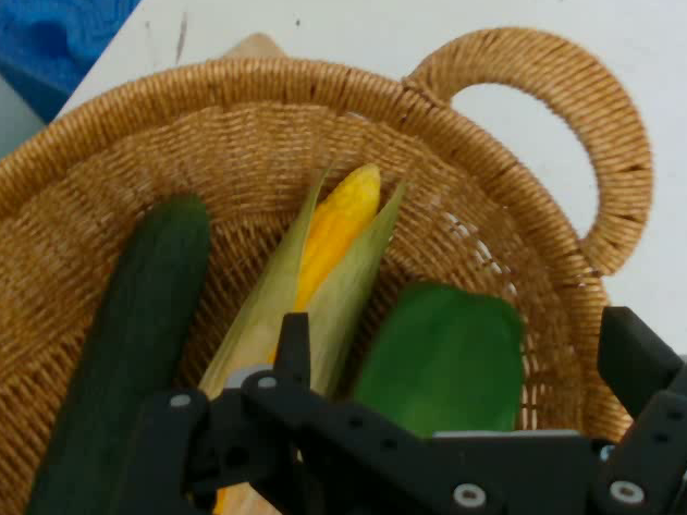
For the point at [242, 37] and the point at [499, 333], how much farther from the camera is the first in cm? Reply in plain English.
Relative to the camera, the point at [242, 37] is deeper than the point at [499, 333] by 12.8 cm.

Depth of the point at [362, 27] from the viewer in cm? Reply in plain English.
Seen from the camera, the point at [362, 27] lies at a depth of 38.1 cm.

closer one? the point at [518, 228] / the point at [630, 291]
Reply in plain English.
Between the point at [518, 228] and the point at [630, 291], the lens is nearest to the point at [518, 228].

